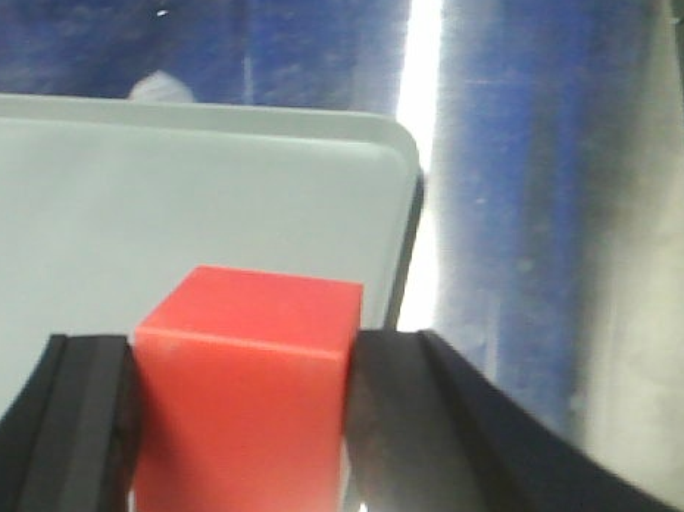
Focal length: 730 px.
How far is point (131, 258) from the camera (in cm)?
37.5
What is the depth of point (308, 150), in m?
0.394
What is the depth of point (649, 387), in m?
0.274
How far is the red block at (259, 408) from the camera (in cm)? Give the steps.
True size ≈ 3.0 cm
Edge pixels: (144, 396), (341, 417)
Size in the image = √((341 - 144)² + (417 - 396)²) = 198 px
Depth = focal length · true size / size in the image = 730 · 3.0 / 198 = 11.1 cm
